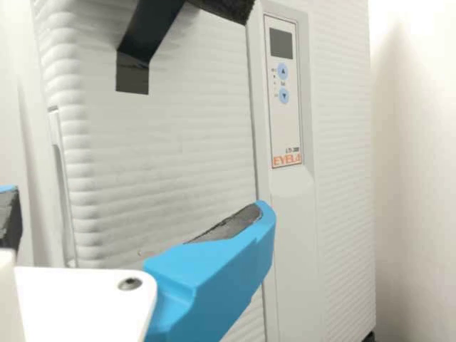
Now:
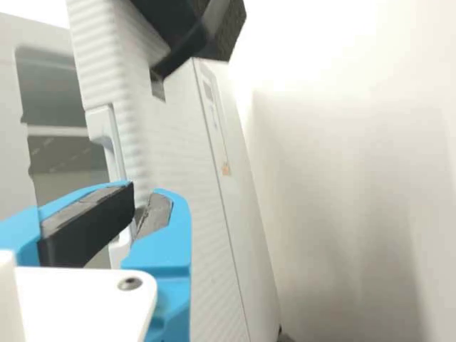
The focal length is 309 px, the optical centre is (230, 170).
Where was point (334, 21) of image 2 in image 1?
out of view
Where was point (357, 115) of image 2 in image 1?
out of view
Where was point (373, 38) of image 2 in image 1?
out of view
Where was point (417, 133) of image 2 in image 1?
out of view
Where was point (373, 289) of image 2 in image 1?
out of view
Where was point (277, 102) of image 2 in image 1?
[424, 72]
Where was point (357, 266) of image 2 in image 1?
out of view
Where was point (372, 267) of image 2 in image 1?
out of view
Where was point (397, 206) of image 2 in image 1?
out of view
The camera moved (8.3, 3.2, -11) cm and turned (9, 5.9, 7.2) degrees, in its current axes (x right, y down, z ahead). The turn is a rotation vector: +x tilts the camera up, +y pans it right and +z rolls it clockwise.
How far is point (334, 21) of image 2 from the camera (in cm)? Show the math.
Same point in image 1: out of view, so can't triangulate
Depth by eye ≈ 41.1 cm
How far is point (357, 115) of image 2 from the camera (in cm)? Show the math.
Same point in image 1: out of view, so can't triangulate
Depth by eye ≈ 40.1 cm
